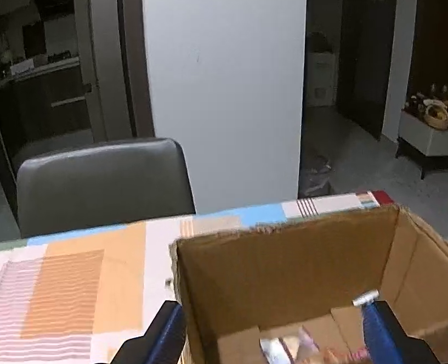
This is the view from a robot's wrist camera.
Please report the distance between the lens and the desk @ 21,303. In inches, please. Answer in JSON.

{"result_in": 16.5}

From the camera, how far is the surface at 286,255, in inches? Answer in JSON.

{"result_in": 12.1}

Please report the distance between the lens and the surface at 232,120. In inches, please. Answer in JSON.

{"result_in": 52.1}

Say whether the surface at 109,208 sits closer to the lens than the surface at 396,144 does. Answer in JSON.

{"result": true}

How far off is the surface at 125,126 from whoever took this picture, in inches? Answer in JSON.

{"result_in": 54.4}

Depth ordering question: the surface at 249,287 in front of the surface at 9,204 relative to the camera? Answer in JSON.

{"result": true}

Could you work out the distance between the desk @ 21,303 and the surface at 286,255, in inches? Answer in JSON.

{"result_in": 15.8}

